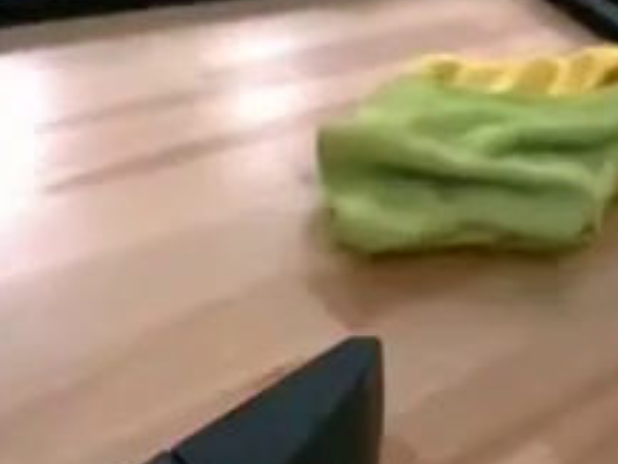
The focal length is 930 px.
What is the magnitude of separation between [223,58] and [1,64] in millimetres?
119

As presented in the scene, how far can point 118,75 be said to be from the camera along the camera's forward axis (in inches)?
21.42

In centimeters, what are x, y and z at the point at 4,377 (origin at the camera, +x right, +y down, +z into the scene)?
(-10.9, 5.4, 37.4)

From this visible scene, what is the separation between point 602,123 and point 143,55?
0.875 feet

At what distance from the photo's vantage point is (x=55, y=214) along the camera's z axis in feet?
1.469

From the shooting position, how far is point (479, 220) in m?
0.456

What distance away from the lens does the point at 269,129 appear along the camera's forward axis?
1.732 feet

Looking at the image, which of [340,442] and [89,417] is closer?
[340,442]

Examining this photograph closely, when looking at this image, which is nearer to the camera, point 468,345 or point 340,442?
point 340,442

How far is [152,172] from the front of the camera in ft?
1.578

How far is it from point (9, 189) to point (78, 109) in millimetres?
75

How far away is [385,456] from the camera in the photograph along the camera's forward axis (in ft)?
1.204

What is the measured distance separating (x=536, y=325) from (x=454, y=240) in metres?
0.060

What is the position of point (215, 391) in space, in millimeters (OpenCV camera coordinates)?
(-35, 63, 382)

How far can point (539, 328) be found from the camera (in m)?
0.437

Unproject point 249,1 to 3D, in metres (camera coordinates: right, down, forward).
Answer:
(-0.036, -0.154, 0.639)

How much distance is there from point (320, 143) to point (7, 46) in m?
0.194

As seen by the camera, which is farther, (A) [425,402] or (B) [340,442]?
(A) [425,402]

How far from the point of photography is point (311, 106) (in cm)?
55.4

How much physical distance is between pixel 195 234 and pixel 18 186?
0.081m

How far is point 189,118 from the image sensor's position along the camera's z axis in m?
0.524
